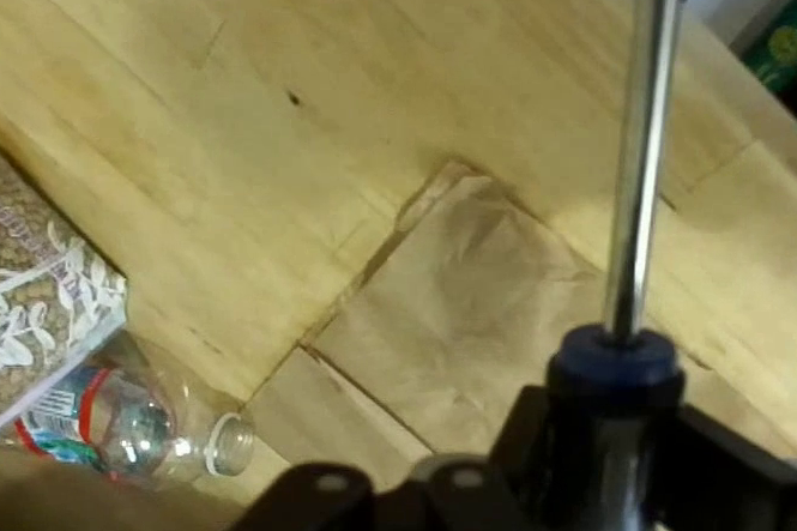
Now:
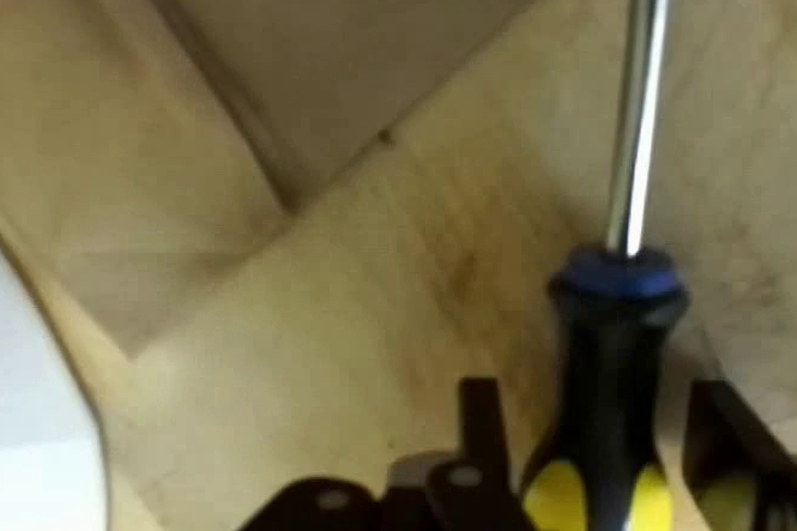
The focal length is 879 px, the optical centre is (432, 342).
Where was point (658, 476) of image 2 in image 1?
out of view
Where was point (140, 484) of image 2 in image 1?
out of view
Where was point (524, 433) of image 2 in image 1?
out of view
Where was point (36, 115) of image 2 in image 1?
out of view
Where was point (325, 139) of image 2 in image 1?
out of view
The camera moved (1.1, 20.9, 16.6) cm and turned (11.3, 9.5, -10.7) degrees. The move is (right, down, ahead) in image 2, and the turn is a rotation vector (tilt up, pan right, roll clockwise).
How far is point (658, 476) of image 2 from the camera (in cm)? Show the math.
In image 1: out of view, so can't triangulate
Estimated depth ~ 16.4 cm
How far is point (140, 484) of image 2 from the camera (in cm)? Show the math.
In image 1: out of view, so can't triangulate
Estimated depth ~ 23.8 cm
